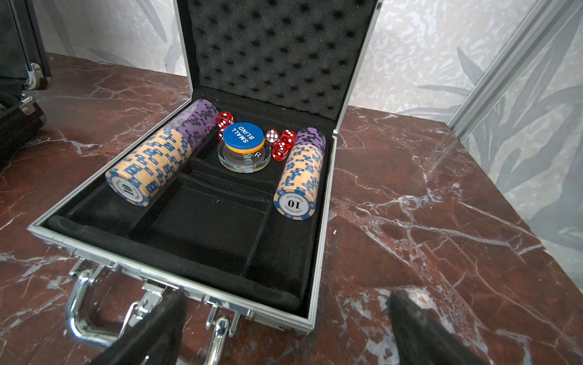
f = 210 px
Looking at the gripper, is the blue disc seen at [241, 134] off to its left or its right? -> left
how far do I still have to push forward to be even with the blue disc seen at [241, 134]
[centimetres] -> 18
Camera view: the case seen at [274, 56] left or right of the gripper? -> left
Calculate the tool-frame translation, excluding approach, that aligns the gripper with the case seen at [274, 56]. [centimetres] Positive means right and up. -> -1, 10
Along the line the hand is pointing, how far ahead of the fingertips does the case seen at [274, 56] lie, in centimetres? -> 21
